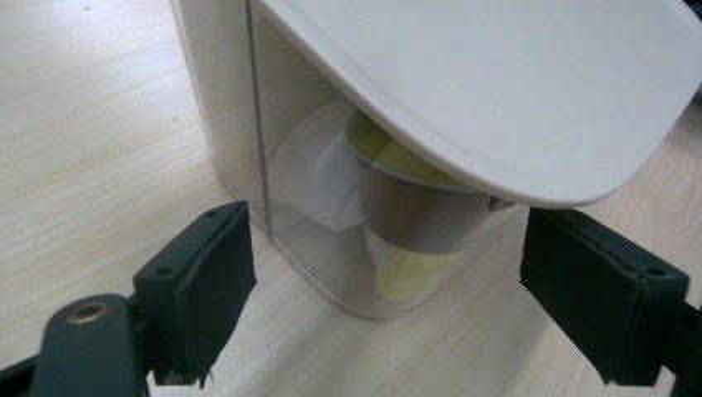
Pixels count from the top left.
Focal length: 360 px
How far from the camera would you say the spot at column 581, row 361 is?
About 170 mm
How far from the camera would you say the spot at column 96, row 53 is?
About 237 mm
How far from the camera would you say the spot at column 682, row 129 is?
About 297 mm
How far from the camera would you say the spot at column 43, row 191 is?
About 174 mm
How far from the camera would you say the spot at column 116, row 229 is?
About 169 mm
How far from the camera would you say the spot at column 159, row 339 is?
About 65 mm
